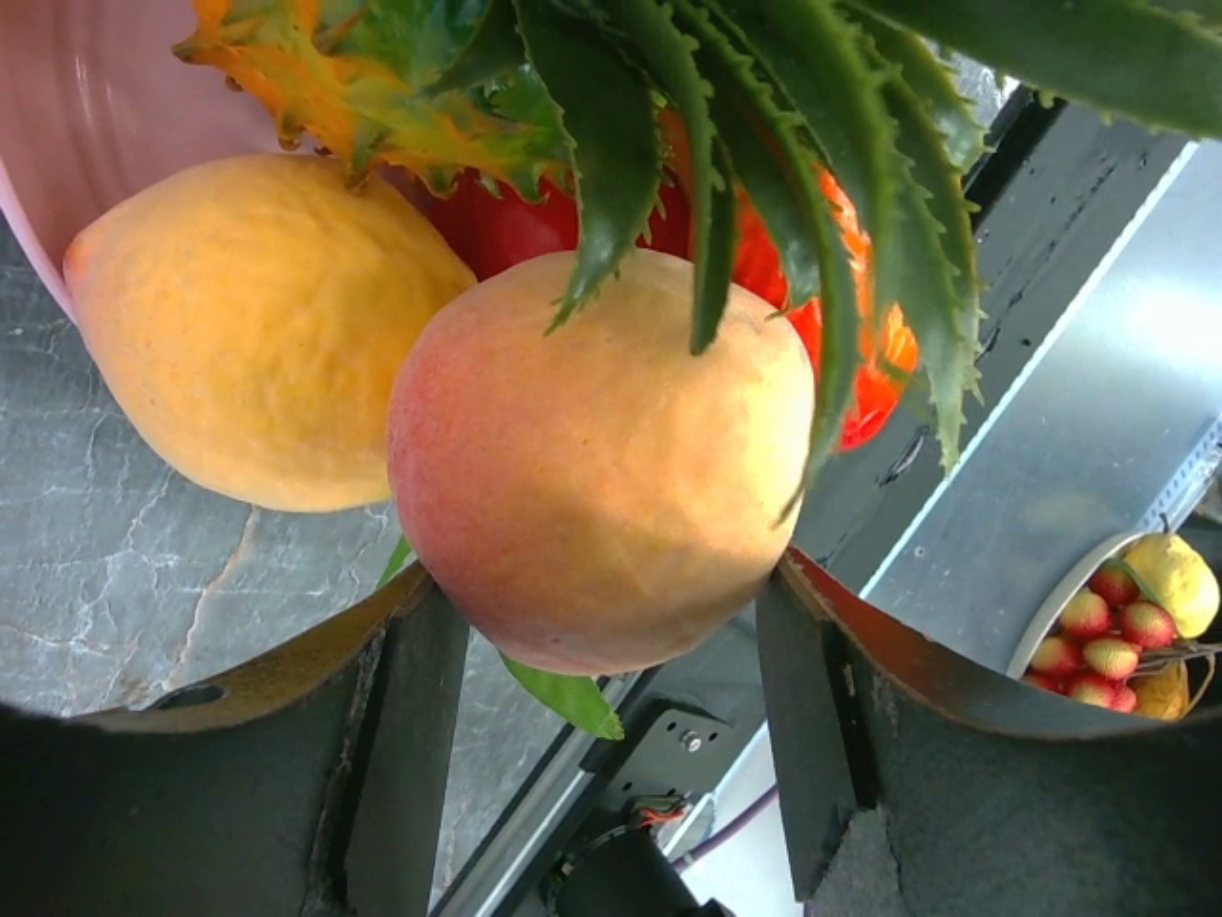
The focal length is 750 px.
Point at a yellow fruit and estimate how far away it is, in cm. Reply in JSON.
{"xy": [252, 297], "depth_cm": 13.2}
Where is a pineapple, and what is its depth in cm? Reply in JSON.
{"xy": [783, 94], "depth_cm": 8.0}
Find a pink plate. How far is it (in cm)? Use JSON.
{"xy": [104, 113], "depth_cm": 16.1}
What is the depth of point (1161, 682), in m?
0.610
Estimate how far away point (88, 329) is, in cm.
14.4
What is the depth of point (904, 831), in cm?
6.9
